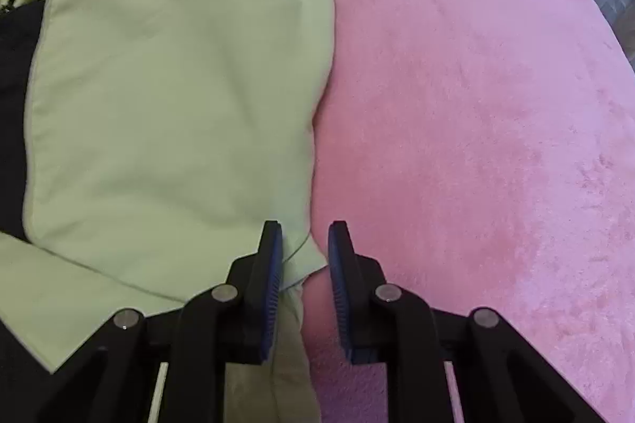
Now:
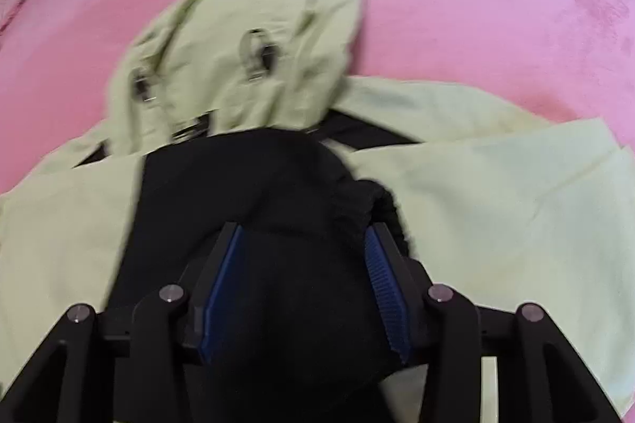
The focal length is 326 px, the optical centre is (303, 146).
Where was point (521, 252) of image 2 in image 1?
[136, 39]
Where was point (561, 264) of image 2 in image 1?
[167, 45]
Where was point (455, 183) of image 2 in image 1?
[112, 0]
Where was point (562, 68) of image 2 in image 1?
out of view
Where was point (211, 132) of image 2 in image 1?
[8, 6]
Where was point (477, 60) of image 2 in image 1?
out of view
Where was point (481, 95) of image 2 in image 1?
out of view
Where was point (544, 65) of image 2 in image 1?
out of view
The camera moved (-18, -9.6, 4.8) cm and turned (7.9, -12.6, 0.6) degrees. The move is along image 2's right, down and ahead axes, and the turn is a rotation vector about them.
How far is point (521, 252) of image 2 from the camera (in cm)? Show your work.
In image 1: (136, 39)
Lens distortion: too large to triangulate
Depth by eye ≈ 14.3 cm
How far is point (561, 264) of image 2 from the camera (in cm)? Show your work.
In image 1: (167, 45)
Lens distortion: too large to triangulate
Depth by eye ≈ 13.0 cm
